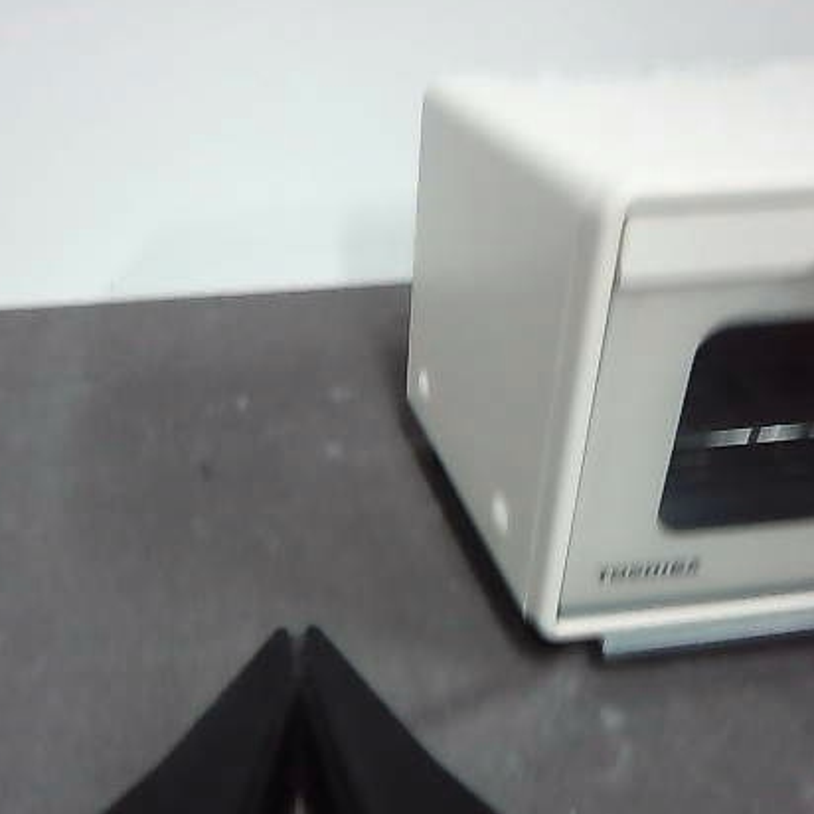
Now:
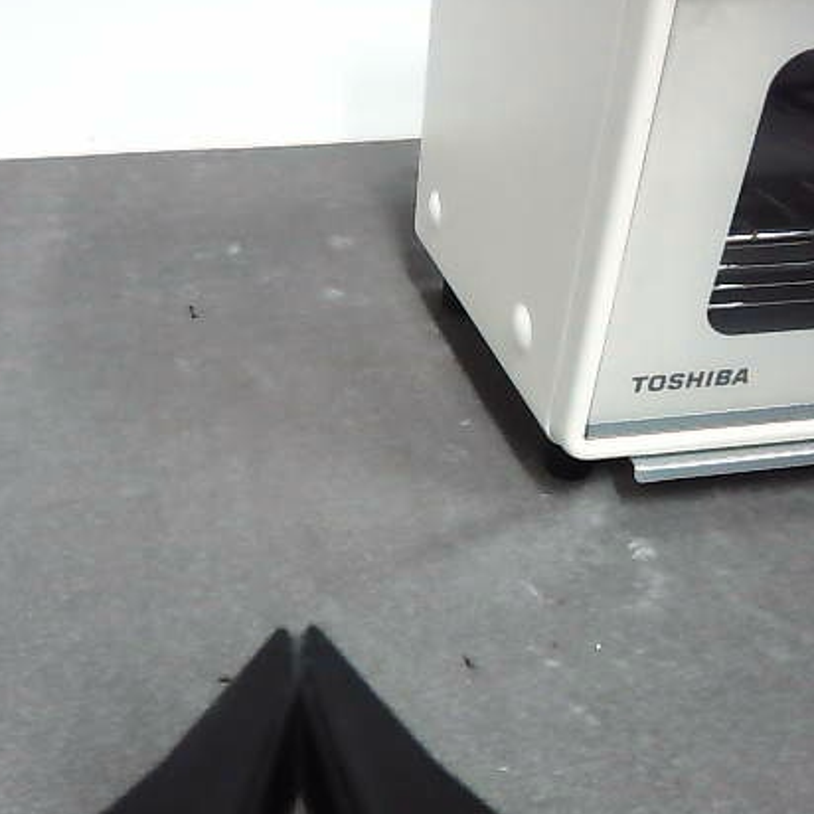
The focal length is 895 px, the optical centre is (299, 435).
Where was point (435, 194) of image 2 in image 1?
[424, 373]
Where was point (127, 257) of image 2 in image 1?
[145, 412]
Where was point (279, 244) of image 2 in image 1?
[284, 397]
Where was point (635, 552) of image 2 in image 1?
[605, 722]
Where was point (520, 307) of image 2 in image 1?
[499, 495]
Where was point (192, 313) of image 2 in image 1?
[206, 471]
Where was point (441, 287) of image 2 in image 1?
[431, 451]
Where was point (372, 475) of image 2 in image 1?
[370, 642]
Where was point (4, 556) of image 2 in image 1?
[42, 728]
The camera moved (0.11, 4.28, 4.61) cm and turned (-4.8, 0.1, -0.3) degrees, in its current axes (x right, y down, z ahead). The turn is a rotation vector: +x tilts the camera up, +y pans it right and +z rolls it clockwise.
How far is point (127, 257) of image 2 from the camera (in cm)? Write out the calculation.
Same point in image 1: (145, 412)
Lens distortion: small
Without the rotation = (145, 412) rotated by (4.8, -0.1, 0.3) degrees = (143, 336)
Disparity in y = 336 - 257 = 79 px
Pixels from centre = 336 - 435 = -99 px
Depth = (focal length * move down - pixels from centre * move ahead) / disparity = (895 * 4.28 - (-99) * 4.61) / 79 = (3830.6 - (-456.39)) / 79 = 4286.99 / 79 = 54.3 cm
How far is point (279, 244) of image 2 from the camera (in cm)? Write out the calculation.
Same point in image 1: (284, 397)
Lens distortion: small
Without the rotation = (284, 397) rotated by (4.8, -0.1, 0.3) degrees = (283, 321)
Disparity in y = 321 - 244 = 77 px
Pixels from centre = 321 - 435 = -114 px
Depth = (focal length * move down - pixels from centre * move ahead) / disparity = (895 * 4.28 - (-114) * 4.61) / 77 = (3830.6 - (-525.54)) / 77 = 4356.14 / 77 = 56.6 cm
